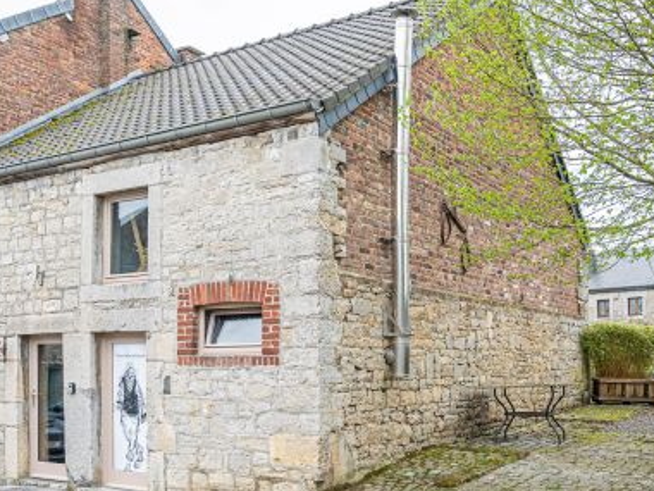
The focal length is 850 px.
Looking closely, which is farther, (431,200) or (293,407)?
(431,200)

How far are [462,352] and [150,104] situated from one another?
5811 mm

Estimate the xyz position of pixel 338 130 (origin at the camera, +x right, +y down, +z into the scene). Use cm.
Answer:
(12, -121, 892)

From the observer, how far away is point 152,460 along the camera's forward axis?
9435 millimetres

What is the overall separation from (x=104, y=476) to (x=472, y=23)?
6687mm

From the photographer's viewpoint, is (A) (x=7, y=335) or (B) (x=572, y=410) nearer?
(A) (x=7, y=335)

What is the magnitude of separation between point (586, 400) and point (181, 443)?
9444mm

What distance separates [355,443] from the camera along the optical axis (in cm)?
890

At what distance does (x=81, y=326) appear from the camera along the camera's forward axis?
1030 cm

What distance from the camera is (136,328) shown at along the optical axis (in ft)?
32.0

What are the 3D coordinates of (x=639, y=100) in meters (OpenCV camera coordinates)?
(2.55, -1.18, 7.04)

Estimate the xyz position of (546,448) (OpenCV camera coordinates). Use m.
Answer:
(2.60, 2.41, 10.34)

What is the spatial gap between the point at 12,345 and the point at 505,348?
274 inches

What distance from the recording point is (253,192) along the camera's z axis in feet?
29.1

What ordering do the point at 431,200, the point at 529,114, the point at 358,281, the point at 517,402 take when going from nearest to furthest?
the point at 529,114 < the point at 358,281 < the point at 431,200 < the point at 517,402

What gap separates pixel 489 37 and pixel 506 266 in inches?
204

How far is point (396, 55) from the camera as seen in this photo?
9905 mm

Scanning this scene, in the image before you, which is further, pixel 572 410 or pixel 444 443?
pixel 572 410

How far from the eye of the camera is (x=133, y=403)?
397 inches

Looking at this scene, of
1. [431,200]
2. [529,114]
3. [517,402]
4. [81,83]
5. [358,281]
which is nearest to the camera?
[529,114]

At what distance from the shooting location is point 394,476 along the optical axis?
906 centimetres

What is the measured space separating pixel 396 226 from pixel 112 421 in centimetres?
412

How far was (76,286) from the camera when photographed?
34.2ft
